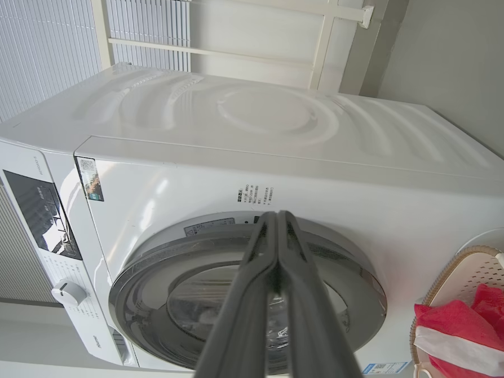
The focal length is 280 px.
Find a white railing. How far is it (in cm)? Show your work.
Pixel: (327, 9)
Opposite edges: (96, 30), (331, 30)
Apparent size = 331 − 96 = 235 px
True size ≈ 82.4 cm
Distance = focal length × true size ÷ apparent size = 280 × 82.4 ÷ 235 = 98.2 cm
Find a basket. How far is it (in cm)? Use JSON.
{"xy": [480, 266], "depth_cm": 40.7}
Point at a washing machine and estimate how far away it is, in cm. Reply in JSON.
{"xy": [147, 162], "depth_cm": 34.7}
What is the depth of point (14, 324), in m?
1.70
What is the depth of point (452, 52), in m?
0.65
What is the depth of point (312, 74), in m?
1.07
